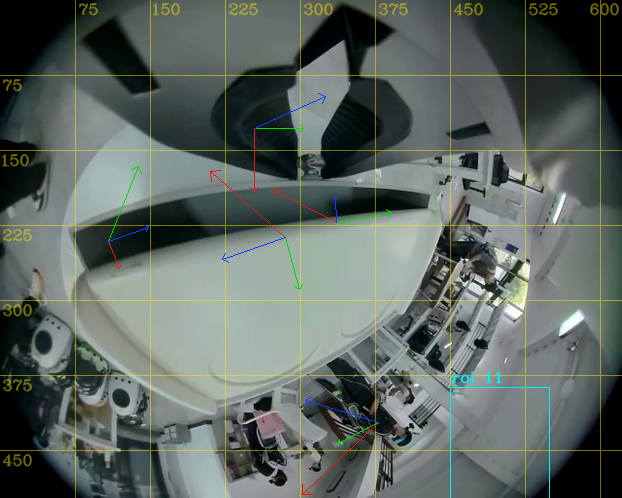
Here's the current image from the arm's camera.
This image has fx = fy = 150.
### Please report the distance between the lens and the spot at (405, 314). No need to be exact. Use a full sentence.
The spot at (405, 314) appears at a camera distance of 2.8 metres.

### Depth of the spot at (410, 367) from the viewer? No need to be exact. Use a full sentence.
From where the picture was taken, the spot at (410, 367) is about 1.4 metres away.

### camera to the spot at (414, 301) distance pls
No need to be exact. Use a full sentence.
Measured from the camera, the spot at (414, 301) is 2.8 metres away.

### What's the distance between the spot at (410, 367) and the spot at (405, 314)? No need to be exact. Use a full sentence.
Measured point to point, the spot at (410, 367) and the spot at (405, 314) are 1.6 metres apart.

